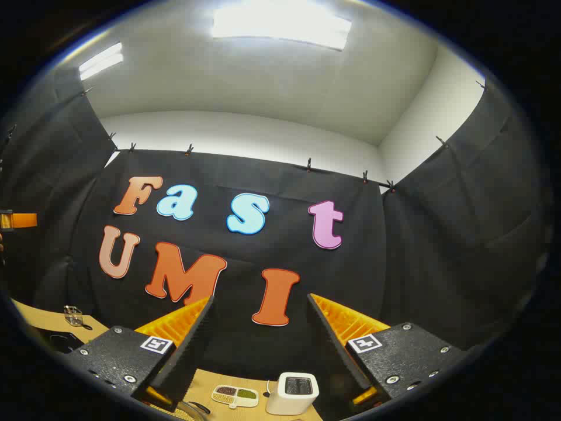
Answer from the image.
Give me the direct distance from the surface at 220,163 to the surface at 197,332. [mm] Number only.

1095

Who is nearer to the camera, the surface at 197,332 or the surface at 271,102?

surface at 197,332

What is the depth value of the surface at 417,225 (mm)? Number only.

805

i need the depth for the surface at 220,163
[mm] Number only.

1053

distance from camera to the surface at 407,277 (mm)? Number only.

706

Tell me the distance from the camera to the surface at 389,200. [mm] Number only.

1082

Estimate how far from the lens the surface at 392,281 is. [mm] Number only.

759

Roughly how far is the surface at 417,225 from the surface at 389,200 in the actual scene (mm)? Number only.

320

